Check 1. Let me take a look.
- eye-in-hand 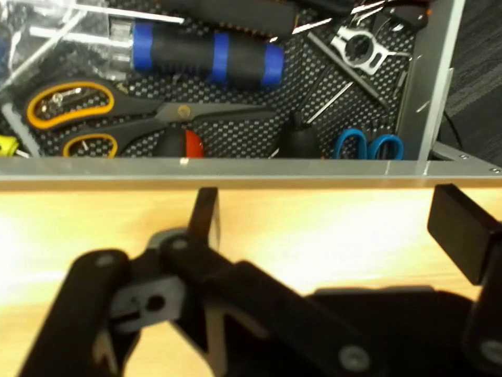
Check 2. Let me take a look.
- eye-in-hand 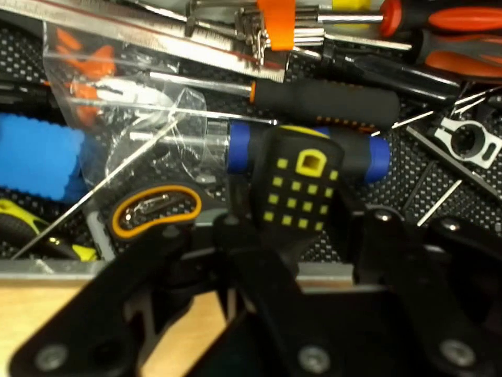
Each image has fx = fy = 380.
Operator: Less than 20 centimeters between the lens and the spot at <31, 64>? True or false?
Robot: False.
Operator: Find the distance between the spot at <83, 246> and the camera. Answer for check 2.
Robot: About 28 centimeters.
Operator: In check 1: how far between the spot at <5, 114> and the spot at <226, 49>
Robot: About 18 centimeters.
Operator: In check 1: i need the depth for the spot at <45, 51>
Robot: About 29 centimeters.
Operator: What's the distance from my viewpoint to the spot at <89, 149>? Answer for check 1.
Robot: About 34 centimeters.
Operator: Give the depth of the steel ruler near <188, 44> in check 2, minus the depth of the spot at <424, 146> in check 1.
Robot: -6 centimeters.
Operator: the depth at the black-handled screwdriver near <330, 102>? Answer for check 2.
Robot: About 28 centimeters.
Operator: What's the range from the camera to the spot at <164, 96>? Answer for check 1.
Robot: About 34 centimeters.
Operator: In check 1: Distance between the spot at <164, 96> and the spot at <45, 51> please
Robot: About 9 centimeters.
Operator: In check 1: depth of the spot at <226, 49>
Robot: About 31 centimeters.
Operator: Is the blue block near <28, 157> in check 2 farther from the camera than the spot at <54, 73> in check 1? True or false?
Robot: False.
